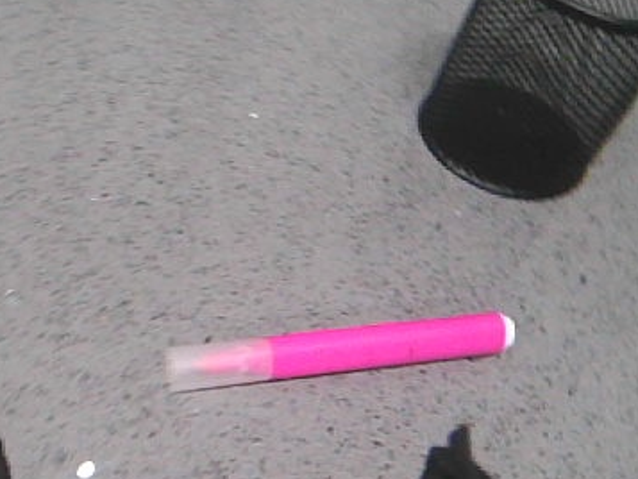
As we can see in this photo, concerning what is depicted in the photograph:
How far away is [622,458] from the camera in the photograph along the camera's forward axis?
32.7 cm

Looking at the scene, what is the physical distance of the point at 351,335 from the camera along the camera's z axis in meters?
0.315

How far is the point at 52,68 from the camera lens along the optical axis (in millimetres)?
389

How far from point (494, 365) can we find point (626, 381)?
52 millimetres

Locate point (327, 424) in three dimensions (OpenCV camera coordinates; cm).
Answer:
(0.3, 6.4, 30.4)

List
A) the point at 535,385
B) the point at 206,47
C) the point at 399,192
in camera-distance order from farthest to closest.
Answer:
the point at 206,47 → the point at 399,192 → the point at 535,385

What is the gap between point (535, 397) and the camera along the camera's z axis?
0.336 m

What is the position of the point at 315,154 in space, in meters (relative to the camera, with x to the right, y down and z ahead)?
(-0.002, -0.038, 0.395)

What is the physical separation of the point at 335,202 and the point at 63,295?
12.5 cm

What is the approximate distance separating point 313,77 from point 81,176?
0.135 m

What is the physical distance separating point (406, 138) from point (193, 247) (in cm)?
12.7

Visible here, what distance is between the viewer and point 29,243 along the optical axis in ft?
1.053

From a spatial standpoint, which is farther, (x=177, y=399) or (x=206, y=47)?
(x=206, y=47)

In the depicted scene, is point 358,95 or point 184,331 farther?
point 358,95

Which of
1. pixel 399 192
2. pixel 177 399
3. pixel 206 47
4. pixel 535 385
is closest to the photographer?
pixel 177 399

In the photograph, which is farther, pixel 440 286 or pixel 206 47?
pixel 206 47

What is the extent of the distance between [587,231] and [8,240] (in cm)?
24.7

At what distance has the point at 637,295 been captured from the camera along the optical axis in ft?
1.261

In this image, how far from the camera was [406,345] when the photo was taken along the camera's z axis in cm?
32.0

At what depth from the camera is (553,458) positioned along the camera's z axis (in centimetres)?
32.0

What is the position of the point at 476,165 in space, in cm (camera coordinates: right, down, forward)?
(6.9, -3.3, 40.2)

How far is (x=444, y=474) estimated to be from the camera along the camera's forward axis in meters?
0.107

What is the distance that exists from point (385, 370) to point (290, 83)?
0.530ft
